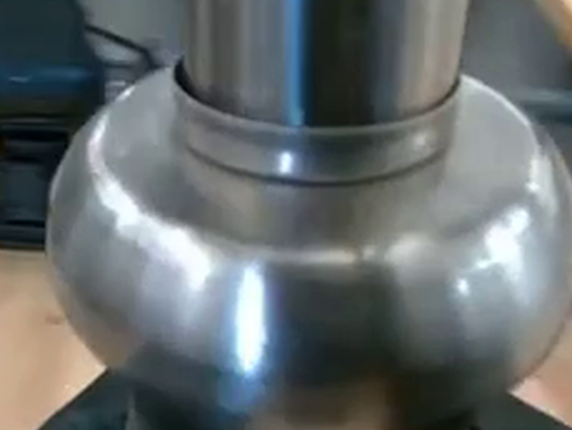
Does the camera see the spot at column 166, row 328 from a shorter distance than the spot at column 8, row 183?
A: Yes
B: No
A
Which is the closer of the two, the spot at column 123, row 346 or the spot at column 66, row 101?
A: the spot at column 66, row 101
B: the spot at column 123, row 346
B
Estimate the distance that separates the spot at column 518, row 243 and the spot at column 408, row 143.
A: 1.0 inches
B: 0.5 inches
B
